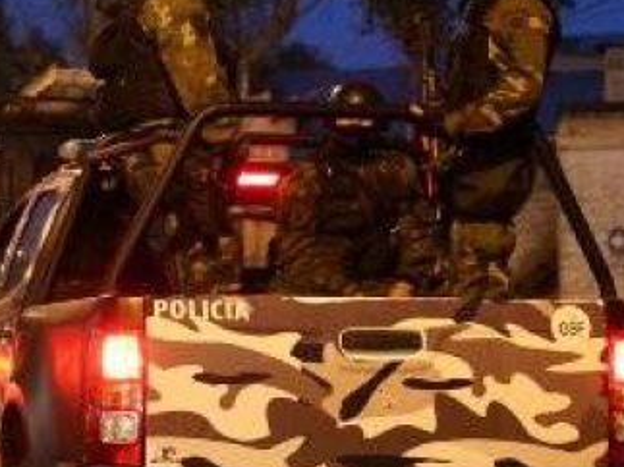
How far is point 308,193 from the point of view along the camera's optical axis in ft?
31.8

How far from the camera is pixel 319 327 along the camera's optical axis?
797 centimetres

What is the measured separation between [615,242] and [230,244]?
71.8ft

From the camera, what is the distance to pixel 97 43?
1073 cm

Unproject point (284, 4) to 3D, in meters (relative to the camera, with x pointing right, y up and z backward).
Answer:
(-0.36, 3.05, -30.03)

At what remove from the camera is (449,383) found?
26.6ft

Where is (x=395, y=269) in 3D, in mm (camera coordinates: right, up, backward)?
(368, -158, -10041)

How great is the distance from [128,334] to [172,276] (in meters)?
1.92

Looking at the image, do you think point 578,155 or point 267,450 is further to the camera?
point 578,155

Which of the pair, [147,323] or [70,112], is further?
[70,112]

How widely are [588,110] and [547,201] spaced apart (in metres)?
2.76

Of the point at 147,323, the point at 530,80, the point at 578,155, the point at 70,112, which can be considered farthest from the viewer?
the point at 578,155

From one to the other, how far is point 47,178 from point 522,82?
2.45 meters

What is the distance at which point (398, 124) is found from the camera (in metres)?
9.80

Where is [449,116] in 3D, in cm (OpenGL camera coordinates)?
(56, 48, -920)

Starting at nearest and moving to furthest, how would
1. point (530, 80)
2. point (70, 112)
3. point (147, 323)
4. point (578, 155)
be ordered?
1. point (147, 323)
2. point (530, 80)
3. point (70, 112)
4. point (578, 155)

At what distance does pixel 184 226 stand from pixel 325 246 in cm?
63

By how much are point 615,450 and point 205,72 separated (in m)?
2.97

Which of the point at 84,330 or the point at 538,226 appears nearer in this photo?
the point at 84,330

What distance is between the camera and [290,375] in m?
7.94

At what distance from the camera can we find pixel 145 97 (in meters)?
10.4

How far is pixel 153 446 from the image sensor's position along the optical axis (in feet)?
25.7

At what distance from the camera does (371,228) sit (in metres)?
9.92
